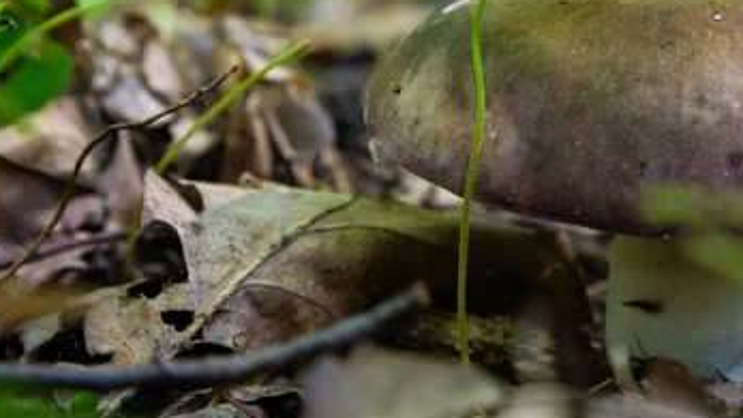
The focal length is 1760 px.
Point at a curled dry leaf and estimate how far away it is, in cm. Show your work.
Location: (339, 271)
Edges: (103, 301), (583, 296)
Apparent size = √((583 - 103)² + (301 - 296)²) = 480 px
True size ≈ 8.0 cm
Distance = focal length · true size / apparent size = 1760 · 8.0 / 480 = 29.3 cm
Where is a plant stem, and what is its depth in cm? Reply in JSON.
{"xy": [472, 161], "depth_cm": 24.4}
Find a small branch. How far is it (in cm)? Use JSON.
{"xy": [208, 367], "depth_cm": 20.8}
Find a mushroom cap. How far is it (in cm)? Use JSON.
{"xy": [690, 95], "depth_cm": 25.0}
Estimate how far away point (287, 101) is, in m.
0.387
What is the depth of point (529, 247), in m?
0.310
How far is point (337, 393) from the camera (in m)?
0.195
